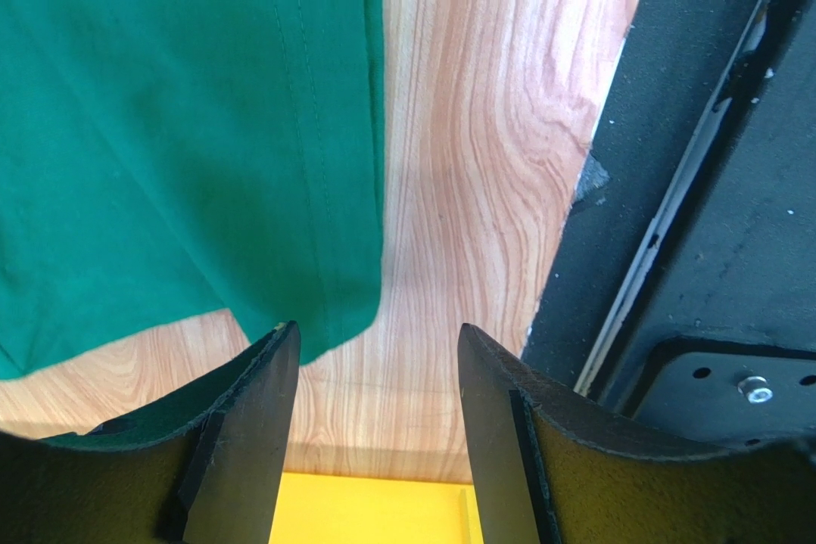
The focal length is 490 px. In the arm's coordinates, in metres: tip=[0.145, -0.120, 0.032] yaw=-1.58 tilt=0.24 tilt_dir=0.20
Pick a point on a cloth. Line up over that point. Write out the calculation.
Cloth: at (137, 137)
Spot straight below the gripper: (384, 280)
Error right in the picture ≈ -0.071 m
Error up in the picture ≈ 0.053 m
Picture right, in the arm's axes = (cos(yaw), sin(yaw)) = (cos(-1.58), sin(-1.58)) = (-0.009, -1.000)
Picture up, in the arm's axes = (-sin(yaw), cos(yaw)) = (1.000, -0.009)
Move = error right × picture right + error up × picture up = -0.071 × (-0.009, -1.000) + 0.053 × (1.000, -0.009) = (0.054, 0.071) m
Goal = tip + move = (0.145, -0.120) + (0.054, 0.071) = (0.199, -0.049) m
Distance to move = √(0.054² + 0.071²) = 0.089 m
Lined up to begin with (within 0.02 m)? 0.089 ≥ 0.02, so no
